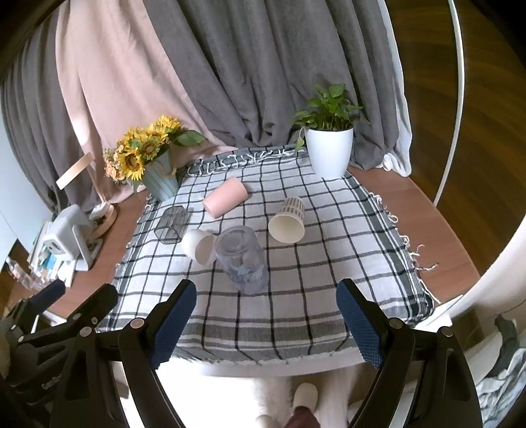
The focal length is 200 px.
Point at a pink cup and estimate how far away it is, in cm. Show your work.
Position in the image: (230, 194)
Edges: (206, 210), (243, 185)
Size in pixels = sqrt((243 - 206)^2 + (210 - 185)^2) = 45 px
Physical size ≈ 11.3 cm
Distance = focal length * physical size / size in pixels = 200 * 11.3 / 45 = 50.2 cm
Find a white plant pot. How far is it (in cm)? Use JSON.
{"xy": [329, 149], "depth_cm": 49.2}
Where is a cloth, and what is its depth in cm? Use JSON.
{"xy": [351, 238], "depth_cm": 40.1}
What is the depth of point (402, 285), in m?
0.299
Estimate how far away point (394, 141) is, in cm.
49.4
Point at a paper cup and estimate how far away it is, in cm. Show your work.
Position in the image: (285, 226)
Edges: (286, 199), (286, 243)
Size in pixels = 243 - 199 = 44 px
Physical size ≈ 9.6 cm
Distance = focal length * physical size / size in pixels = 200 * 9.6 / 44 = 43.6 cm
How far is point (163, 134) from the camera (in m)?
0.498
